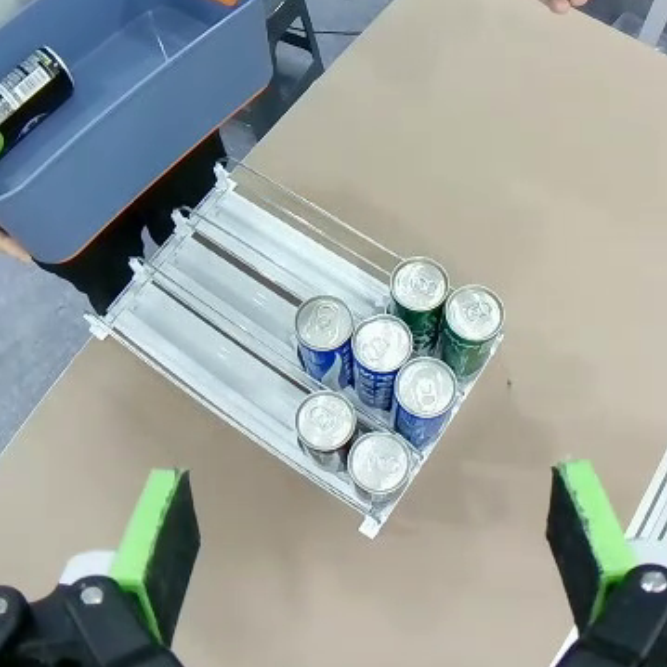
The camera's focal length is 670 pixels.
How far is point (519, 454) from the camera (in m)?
0.658
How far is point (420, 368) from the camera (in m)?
0.546
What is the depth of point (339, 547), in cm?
61.6
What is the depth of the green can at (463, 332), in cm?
57.4
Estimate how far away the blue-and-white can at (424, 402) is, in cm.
55.6
